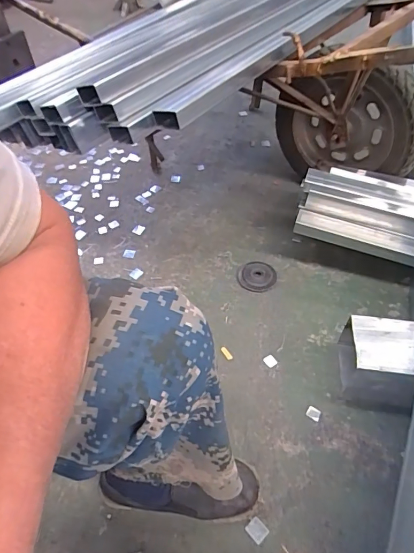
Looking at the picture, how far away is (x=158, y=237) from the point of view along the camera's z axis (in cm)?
101.7

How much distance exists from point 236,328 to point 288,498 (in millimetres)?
328

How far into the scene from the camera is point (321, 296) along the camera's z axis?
0.89m

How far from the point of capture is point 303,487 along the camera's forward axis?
64.3 centimetres

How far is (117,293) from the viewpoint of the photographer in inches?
12.42

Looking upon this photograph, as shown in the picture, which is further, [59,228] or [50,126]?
[50,126]

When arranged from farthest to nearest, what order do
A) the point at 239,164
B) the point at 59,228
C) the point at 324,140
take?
the point at 239,164
the point at 324,140
the point at 59,228

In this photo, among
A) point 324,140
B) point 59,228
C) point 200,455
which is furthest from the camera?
point 324,140

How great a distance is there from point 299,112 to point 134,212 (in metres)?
0.49

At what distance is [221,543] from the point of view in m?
0.60

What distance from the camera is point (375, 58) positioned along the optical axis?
2.094 ft

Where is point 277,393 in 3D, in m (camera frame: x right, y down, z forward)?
(0.134, 0.220, 0.749)

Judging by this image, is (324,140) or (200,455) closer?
(200,455)

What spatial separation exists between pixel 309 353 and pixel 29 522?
66.9 cm

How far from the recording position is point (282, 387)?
0.76 m

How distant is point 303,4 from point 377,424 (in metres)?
0.92

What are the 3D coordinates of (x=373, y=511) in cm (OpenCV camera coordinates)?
(25.6, 36.0, 60.9)

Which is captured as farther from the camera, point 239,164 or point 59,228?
point 239,164

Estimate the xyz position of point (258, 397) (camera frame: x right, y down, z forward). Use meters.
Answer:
(0.096, 0.226, 0.744)

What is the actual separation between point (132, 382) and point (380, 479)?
0.55 meters

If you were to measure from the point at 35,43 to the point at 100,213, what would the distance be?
0.94 metres

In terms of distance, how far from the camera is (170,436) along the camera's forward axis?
0.37 m

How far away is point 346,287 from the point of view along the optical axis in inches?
35.61
